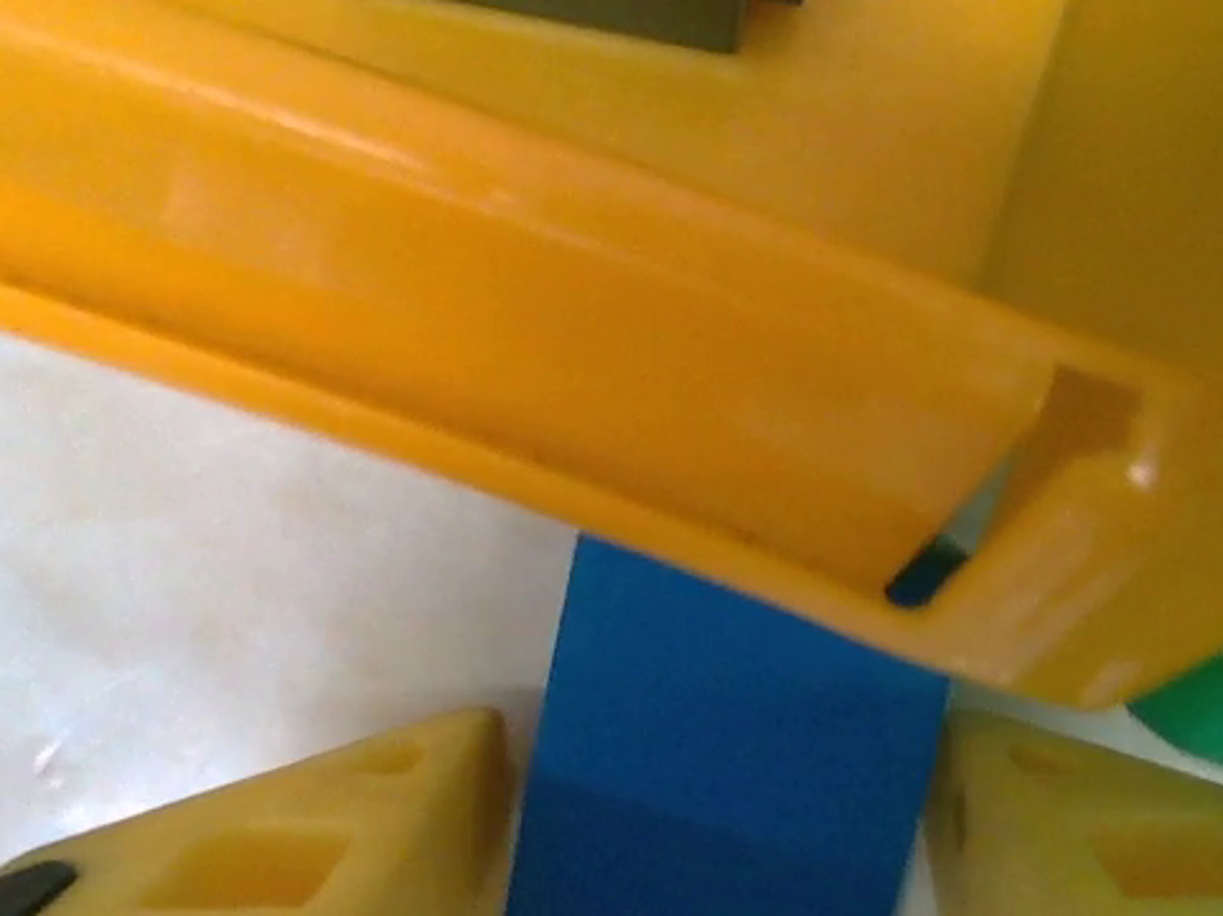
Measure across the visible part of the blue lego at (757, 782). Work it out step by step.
Actual span ≈ 3.2 cm
Opposite edges: (539, 736), (918, 816)
Span in pixels = √((918 − 539)² + (816 − 736)²) = 387 px
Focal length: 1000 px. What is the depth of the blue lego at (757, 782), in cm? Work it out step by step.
Depth = focal length × actual span ÷ span in pixels = 1000 × 3.2 ÷ 387 = 8.3 cm
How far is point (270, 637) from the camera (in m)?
0.10
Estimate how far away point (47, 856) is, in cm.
6.5
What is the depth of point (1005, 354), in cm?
4.8
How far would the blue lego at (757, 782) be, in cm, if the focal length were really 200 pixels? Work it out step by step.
Depth = focal length × actual span ÷ span in pixels = 200 × 3.2 ÷ 387 = 1.7 cm
